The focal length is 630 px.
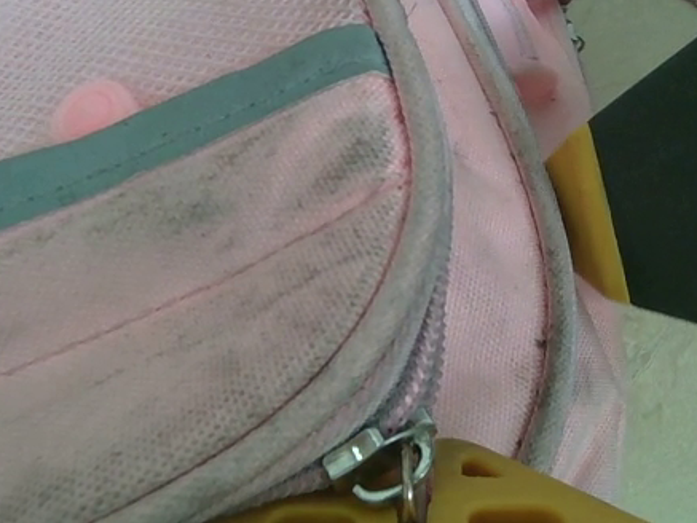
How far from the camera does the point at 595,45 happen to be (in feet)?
0.909

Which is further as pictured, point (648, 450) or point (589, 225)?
point (648, 450)

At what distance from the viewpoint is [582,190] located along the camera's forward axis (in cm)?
10.6

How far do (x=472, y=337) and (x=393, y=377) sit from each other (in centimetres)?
2.5

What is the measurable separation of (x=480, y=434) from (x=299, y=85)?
6.5cm

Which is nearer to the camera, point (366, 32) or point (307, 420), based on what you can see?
point (307, 420)

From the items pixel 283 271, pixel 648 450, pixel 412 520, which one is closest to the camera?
pixel 412 520

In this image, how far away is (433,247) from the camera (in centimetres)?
8.8

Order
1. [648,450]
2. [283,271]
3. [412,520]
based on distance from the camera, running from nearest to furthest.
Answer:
[412,520]
[283,271]
[648,450]

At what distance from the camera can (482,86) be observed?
0.112 meters

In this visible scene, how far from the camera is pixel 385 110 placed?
0.315 feet

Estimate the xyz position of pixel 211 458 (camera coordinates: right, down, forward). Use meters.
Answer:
(-0.016, 0.023, 0.076)

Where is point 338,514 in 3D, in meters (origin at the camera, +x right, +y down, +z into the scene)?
(-0.001, 0.029, 0.073)

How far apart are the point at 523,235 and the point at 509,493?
51 millimetres

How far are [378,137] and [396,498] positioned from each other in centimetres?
5.1

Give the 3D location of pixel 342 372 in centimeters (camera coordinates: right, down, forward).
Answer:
(-0.1, 1.4, 7.8)

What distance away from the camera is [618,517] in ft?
0.219

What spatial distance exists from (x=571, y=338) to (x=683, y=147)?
38mm

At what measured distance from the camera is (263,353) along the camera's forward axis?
0.083 meters

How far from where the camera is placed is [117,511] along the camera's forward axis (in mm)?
74

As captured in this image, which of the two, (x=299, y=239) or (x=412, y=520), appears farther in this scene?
(x=299, y=239)

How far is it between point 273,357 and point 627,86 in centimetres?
24.8

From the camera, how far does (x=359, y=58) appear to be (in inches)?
3.97
